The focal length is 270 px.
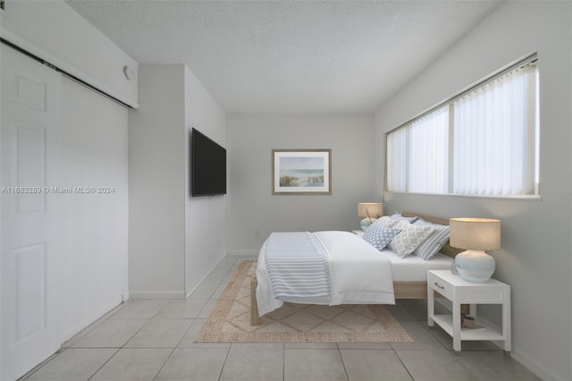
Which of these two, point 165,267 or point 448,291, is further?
point 165,267

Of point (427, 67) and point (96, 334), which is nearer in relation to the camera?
point (96, 334)

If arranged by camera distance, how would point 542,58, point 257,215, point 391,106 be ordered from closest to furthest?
point 542,58 → point 391,106 → point 257,215

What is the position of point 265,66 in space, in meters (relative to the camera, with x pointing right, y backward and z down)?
(-0.24, -3.29, -1.49)

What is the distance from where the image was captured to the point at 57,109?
2.16m

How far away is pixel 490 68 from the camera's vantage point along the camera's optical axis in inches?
92.7

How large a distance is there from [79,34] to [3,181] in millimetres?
1464

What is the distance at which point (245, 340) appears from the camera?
7.63 feet

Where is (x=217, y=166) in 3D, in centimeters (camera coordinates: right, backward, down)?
(-112, -448, -39)

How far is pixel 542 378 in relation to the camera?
72.2 inches

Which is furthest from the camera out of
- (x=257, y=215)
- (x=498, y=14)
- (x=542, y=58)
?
(x=257, y=215)

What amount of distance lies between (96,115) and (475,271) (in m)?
3.65

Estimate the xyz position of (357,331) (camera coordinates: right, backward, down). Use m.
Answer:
(0.65, -2.49, 1.28)

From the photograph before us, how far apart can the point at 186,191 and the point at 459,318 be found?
2.99m

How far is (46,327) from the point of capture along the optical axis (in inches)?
81.1

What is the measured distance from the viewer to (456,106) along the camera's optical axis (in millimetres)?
2986

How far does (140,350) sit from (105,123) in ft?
7.19

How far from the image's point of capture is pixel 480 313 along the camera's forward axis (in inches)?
96.2

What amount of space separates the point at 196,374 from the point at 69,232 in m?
1.61

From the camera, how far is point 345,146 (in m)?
5.40

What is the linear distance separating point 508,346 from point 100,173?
12.7ft

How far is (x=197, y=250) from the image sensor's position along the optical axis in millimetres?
3750

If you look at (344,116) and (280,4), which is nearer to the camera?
(280,4)
